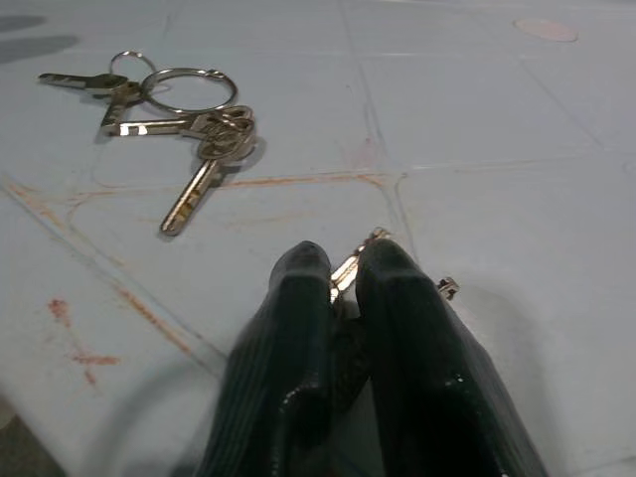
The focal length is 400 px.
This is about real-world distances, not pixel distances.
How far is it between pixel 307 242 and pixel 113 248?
0.185 feet

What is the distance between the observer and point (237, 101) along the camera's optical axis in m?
0.18

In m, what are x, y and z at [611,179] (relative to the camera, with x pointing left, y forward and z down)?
(-0.119, 0.163, -0.021)

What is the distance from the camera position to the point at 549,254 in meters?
0.13

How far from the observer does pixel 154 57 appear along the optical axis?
0.20m

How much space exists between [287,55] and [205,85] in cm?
5.5

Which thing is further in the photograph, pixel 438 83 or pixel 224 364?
pixel 438 83

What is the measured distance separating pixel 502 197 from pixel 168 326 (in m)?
0.12

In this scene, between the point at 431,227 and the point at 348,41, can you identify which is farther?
the point at 348,41

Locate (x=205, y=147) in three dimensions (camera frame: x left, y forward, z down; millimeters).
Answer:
(40, 145, -30)

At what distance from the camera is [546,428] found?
0.302 feet

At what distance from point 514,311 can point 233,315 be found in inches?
3.05

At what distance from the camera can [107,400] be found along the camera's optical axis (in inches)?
3.48

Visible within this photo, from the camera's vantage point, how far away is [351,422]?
8.7cm

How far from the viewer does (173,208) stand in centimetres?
12.7

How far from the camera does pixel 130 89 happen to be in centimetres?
16.9

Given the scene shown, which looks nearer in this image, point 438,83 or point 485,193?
point 485,193

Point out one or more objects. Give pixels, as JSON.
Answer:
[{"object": "small metal hook", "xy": [350, 265]}]
